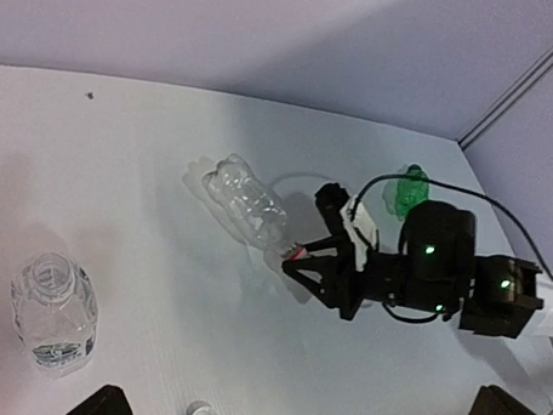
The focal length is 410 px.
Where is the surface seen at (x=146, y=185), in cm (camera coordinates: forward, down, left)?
(52.5, -2.9, 17.1)

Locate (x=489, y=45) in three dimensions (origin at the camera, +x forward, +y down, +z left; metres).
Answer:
(0.742, -0.341, -0.444)

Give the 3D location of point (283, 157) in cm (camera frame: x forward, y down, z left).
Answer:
(67.3, -8.2, -1.1)

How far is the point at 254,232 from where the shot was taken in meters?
0.547

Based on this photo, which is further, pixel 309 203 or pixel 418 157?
pixel 418 157

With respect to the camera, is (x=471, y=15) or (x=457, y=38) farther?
(x=457, y=38)

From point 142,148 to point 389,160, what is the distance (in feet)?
1.600

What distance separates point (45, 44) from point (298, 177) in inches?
17.86

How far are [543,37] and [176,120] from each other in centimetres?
80.7

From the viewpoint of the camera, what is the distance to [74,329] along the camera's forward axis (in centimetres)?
26.1

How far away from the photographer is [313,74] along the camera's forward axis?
72.5 cm

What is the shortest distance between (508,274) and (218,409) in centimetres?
33.8

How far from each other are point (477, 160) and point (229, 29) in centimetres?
75.3

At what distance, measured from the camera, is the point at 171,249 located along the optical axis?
1.617ft

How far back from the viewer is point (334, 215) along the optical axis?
42.4 centimetres

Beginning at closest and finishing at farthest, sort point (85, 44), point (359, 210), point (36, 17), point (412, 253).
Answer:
point (412, 253)
point (359, 210)
point (36, 17)
point (85, 44)

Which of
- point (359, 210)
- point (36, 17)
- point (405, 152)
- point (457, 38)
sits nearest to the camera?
point (359, 210)

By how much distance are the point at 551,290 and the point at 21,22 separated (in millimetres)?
749

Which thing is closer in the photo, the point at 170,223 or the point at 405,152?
the point at 170,223

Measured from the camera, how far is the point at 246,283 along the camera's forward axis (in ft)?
1.688

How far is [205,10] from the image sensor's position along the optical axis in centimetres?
55.8

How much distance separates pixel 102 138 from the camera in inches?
20.94

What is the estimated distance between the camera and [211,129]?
0.635 metres
